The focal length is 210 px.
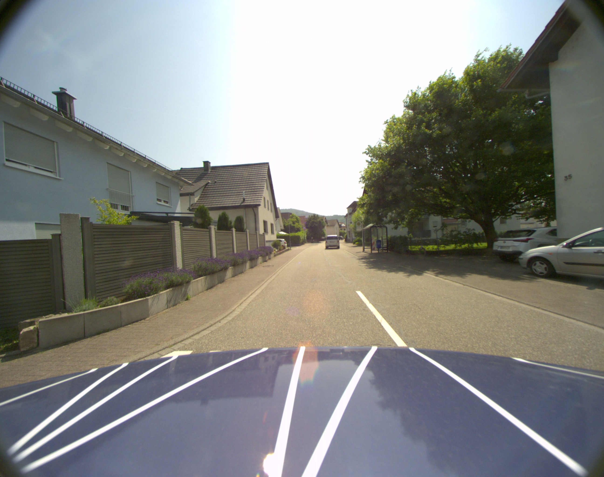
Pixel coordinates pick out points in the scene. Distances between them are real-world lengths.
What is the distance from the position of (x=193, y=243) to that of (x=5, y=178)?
5.36 m

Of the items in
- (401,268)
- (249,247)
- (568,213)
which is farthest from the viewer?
(249,247)

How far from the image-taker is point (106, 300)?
4498 mm

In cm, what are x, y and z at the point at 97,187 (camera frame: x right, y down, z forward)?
(-871, -226, 899)

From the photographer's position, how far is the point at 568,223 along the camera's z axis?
22.9 feet

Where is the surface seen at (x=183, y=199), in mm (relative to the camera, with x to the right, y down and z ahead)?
(-10546, -3606, 18674)

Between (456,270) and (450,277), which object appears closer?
(450,277)

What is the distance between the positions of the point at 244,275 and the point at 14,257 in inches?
262

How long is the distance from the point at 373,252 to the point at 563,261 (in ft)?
47.0

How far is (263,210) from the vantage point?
20321 mm

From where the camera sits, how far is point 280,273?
1043 cm

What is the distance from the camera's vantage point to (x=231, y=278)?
8573 millimetres

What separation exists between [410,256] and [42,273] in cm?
1629

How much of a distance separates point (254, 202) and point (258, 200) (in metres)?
0.44

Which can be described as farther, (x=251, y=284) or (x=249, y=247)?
(x=249, y=247)

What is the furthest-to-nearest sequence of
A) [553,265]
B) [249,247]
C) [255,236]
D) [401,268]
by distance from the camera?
[255,236], [249,247], [401,268], [553,265]

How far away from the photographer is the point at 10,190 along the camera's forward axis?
246 inches

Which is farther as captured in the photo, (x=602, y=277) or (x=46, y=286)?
(x=602, y=277)

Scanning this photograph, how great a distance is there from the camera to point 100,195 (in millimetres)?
9085

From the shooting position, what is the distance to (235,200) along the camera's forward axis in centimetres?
1872

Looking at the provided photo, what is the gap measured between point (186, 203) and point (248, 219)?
570 cm

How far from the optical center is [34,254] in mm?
3803

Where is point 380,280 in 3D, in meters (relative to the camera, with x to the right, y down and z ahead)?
(2.85, 1.48, 7.85)
